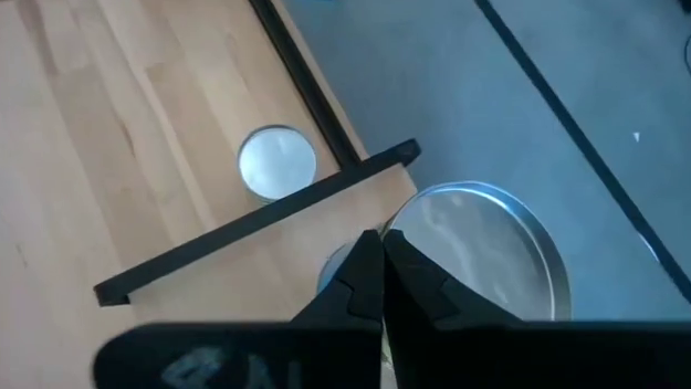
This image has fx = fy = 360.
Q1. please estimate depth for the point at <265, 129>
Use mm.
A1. Approximately 310 mm.

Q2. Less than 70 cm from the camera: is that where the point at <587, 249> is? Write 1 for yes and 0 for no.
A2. 0

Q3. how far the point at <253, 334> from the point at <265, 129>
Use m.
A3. Close to 0.290 m.

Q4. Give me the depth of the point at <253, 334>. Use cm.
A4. About 3.5 cm.

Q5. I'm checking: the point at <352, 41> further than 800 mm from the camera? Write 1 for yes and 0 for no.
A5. 1

